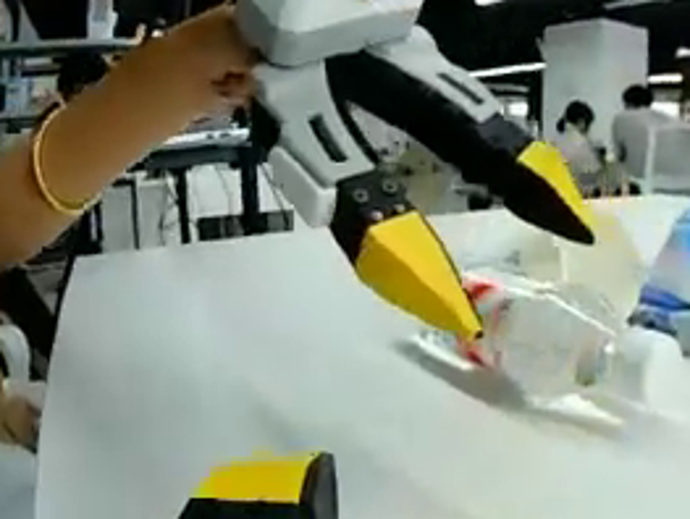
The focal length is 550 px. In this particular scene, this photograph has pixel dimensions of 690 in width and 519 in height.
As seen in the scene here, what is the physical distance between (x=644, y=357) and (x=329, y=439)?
0.139m

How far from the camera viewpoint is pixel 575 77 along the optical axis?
16.206 ft

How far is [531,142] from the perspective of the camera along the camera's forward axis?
0.755 ft

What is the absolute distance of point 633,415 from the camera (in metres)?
0.222

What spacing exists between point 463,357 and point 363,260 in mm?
137

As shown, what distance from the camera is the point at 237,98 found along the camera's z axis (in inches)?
10.69

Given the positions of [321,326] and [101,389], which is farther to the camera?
[321,326]

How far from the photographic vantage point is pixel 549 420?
0.232 metres

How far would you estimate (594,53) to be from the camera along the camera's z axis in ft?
15.692

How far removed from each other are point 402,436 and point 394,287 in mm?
78

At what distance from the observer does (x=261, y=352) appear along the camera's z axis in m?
0.349

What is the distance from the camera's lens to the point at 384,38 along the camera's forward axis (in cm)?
23.9

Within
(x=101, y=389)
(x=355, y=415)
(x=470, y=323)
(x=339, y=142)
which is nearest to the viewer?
(x=470, y=323)

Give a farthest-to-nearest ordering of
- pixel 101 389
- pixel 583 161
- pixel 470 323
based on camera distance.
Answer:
pixel 583 161 → pixel 101 389 → pixel 470 323

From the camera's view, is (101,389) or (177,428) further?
(101,389)

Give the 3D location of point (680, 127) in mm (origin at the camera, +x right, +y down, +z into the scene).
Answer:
(1941, -788, 2781)

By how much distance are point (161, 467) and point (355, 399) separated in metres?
0.106

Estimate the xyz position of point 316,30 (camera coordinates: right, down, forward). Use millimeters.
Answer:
(-16, -89, 211)

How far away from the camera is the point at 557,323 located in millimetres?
238

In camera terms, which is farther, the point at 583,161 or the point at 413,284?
the point at 583,161

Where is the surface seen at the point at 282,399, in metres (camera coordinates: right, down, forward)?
(-0.036, 0.071, 0.282)

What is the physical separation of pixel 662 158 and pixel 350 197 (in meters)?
3.287

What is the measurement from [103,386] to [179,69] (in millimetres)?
175
